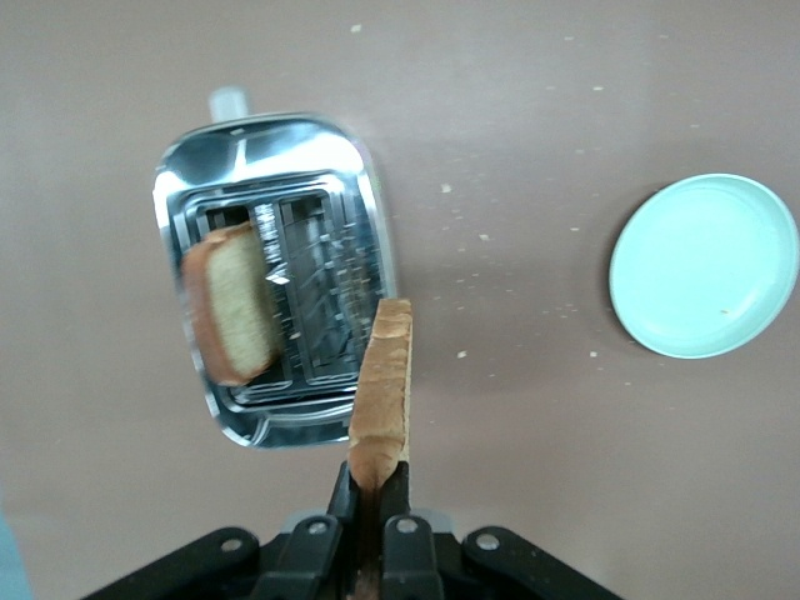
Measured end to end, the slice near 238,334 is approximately 0.107 m.
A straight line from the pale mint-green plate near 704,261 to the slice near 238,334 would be 0.485 m long.
